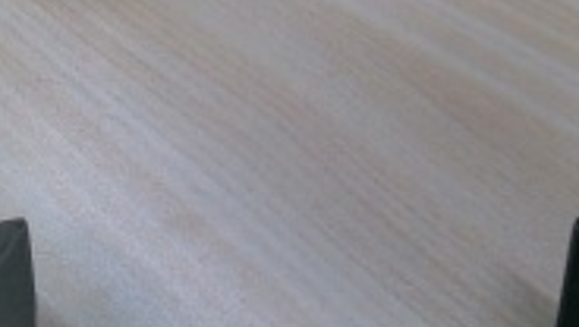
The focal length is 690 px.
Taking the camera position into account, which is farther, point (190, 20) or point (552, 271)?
point (190, 20)

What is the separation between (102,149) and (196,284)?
31mm

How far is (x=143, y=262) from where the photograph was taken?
0.357 ft

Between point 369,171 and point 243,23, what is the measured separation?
0.041 meters

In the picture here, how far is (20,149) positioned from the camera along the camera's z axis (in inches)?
4.70

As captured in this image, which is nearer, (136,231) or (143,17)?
(136,231)

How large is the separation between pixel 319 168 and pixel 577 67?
0.181 feet

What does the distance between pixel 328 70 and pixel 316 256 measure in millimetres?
39

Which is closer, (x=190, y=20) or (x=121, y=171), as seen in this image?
(x=121, y=171)

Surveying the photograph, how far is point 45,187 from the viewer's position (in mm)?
115

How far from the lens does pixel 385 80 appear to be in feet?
0.433

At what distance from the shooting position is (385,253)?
0.368 feet

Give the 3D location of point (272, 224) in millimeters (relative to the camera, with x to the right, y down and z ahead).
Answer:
(-3, 10, 114)

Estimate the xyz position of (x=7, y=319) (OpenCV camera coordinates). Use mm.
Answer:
(-34, 19, 78)

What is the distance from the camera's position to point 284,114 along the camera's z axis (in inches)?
4.98

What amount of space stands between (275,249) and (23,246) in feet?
0.138

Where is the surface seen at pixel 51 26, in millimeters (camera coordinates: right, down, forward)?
(-48, -27, 136)

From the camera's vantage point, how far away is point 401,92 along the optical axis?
0.131 metres

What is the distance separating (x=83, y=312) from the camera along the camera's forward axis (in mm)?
103

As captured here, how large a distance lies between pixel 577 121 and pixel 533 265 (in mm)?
32

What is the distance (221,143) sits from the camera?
0.122 m
